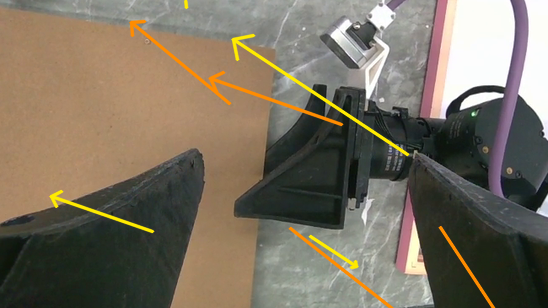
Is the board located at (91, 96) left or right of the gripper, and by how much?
20.4 cm left

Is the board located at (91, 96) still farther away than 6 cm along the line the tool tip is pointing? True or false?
True

